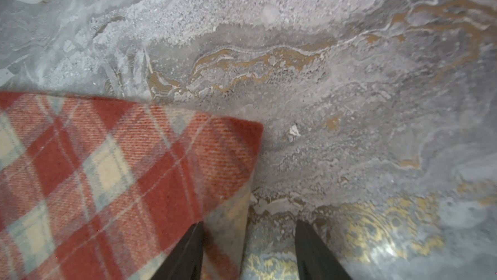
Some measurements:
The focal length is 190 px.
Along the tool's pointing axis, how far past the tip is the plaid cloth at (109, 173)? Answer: 51 millimeters
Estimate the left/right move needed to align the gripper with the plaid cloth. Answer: Left 111 millimeters
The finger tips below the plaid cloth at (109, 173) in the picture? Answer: Yes
